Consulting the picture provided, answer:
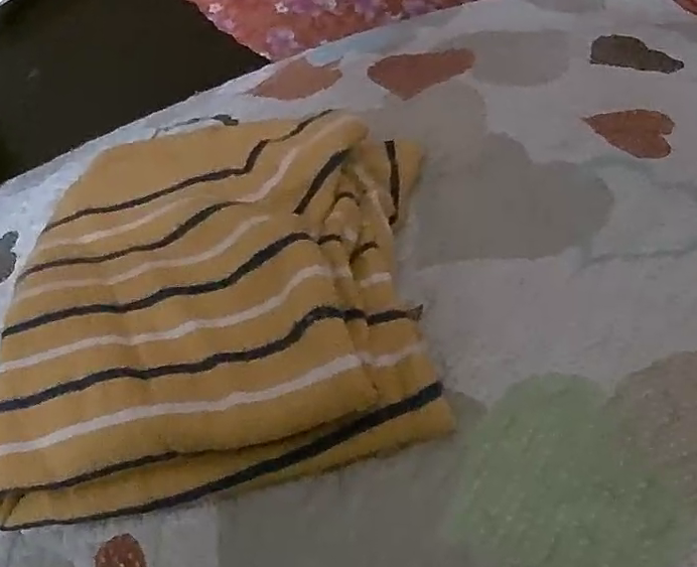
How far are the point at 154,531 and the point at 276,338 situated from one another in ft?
0.317

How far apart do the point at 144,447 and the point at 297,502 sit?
0.207 ft

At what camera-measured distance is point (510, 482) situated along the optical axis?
0.210 metres

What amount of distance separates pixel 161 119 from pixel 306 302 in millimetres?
451

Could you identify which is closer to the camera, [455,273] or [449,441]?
[449,441]

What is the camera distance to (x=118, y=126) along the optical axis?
2.175 ft

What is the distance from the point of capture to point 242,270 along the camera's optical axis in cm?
25.9

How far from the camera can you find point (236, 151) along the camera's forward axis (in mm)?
331

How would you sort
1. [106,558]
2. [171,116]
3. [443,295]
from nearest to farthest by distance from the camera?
[106,558] < [443,295] < [171,116]

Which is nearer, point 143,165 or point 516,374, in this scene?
point 516,374

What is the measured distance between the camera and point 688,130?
1.160 feet

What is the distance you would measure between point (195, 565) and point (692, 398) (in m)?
0.209

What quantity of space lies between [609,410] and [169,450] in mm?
172

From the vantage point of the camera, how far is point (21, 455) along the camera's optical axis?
0.229m

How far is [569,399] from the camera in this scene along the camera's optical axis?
233 mm

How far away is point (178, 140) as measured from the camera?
37.0 centimetres

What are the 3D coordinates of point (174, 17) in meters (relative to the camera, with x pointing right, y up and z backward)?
(-0.174, 0.290, -0.596)

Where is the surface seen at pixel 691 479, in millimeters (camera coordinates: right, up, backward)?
(125, -63, -190)

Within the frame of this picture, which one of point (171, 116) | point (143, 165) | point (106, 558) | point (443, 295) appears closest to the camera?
point (106, 558)

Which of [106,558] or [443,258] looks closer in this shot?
[106,558]

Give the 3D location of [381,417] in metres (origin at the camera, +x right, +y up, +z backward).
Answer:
(0.012, -0.049, -0.225)

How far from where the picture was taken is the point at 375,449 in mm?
230

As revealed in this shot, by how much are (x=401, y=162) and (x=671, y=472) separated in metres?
0.243
